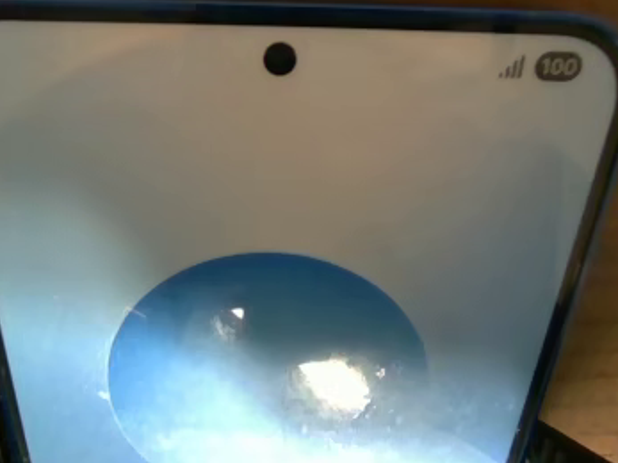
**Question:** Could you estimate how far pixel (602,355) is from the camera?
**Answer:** around 8.8cm

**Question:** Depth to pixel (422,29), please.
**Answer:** around 6.3cm

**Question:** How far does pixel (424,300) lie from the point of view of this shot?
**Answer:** around 7.6cm

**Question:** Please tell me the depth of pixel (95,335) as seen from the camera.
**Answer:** around 7.5cm

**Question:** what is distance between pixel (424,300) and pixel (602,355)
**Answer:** around 3.2cm

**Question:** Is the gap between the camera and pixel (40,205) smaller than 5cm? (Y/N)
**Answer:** N

